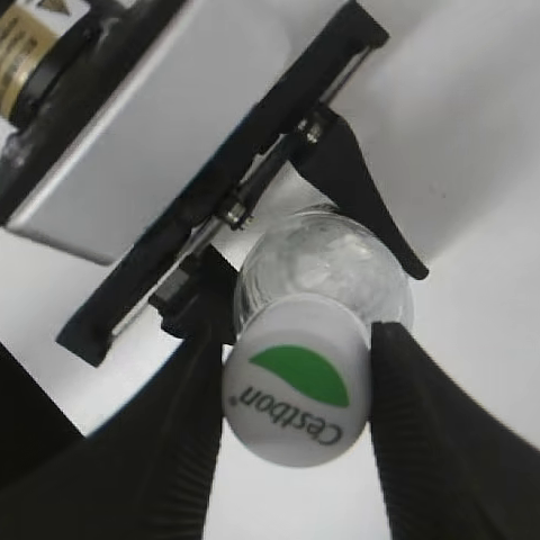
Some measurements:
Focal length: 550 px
Does the cap measure wider than 4cm across?
no
What's the camera depth reading for the bottle at (x=320, y=278)? I need it in centimeters.
Seen from the camera, the bottle at (x=320, y=278) lies at a depth of 17.3cm.
dist the cap at (x=297, y=371) to the bottle at (x=320, y=278)? I need it in centimeters.
The estimated distance from the bottle at (x=320, y=278) to the cap at (x=297, y=371) is 6.8cm.
